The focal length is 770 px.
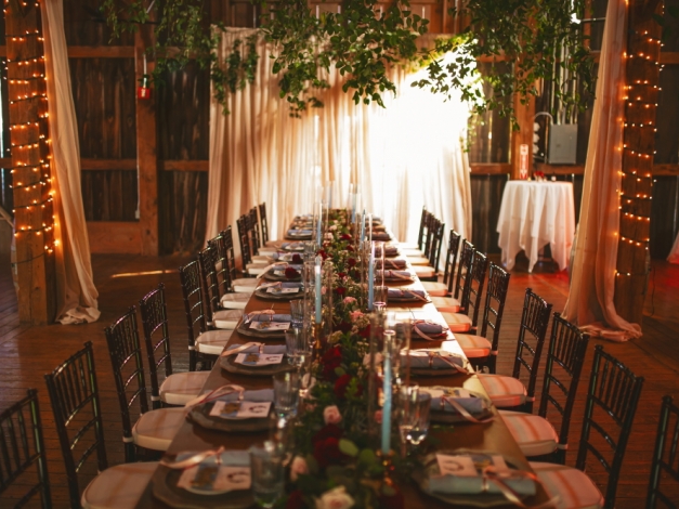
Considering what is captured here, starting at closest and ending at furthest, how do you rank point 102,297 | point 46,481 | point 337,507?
point 337,507
point 46,481
point 102,297

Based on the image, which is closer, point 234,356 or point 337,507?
point 337,507

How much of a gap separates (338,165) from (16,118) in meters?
3.78

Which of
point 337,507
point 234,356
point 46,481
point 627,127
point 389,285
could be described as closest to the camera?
point 337,507

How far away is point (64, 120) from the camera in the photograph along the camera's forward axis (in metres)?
5.75

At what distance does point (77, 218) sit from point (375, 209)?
362 centimetres

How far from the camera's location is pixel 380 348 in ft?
6.98

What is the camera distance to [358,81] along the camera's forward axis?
607cm

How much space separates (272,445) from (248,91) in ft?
23.7

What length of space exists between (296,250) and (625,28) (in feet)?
9.25

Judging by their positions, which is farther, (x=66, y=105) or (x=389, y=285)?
(x=66, y=105)

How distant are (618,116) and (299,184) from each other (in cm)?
392

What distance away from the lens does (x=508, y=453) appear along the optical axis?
198 cm

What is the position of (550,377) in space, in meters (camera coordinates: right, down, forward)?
(0.82, 0.48, 3.00)

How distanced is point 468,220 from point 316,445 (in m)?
7.13

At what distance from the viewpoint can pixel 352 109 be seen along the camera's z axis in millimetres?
8441

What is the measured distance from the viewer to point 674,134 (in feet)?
29.8

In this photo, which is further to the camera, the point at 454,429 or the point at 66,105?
the point at 66,105

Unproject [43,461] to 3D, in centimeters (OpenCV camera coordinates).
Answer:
(-80, 56, 206)

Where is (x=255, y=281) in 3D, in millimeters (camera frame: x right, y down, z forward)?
(-550, 173, 4996)

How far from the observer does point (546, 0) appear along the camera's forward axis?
5634mm

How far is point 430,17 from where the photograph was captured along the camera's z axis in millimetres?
8822

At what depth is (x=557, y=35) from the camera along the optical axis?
19.2 feet
